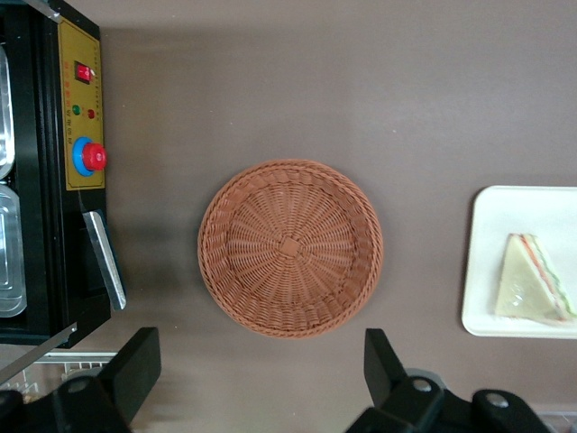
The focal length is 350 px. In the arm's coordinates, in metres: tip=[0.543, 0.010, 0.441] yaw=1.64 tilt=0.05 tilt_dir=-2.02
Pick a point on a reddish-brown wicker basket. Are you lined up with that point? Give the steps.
Reddish-brown wicker basket: pixel (291, 238)
Going straight down, the gripper lands at: (293, 216)
Error right in the picture ≈ -0.004 m
Error up in the picture ≈ -0.038 m
Picture right, in the arm's axes = (cos(yaw), sin(yaw)) = (cos(1.64), sin(1.64)) = (-0.069, 0.998)
Picture up, in the arm's axes = (-sin(yaw), cos(yaw)) = (-0.998, -0.069)
Move = error right × picture right + error up × picture up = -0.004 × (-0.069, 0.998) + (-0.038) × (-0.998, -0.069) = (0.038, -0.001) m
New position = tip + move = (0.543, 0.010) + (0.038, -0.001) = (0.581, 0.009) m
Length of the move = √(0.038² + (-0.001)²) = 0.038 m
Lined up (within 0.02 m)? 0.038 ≥ 0.02, so no
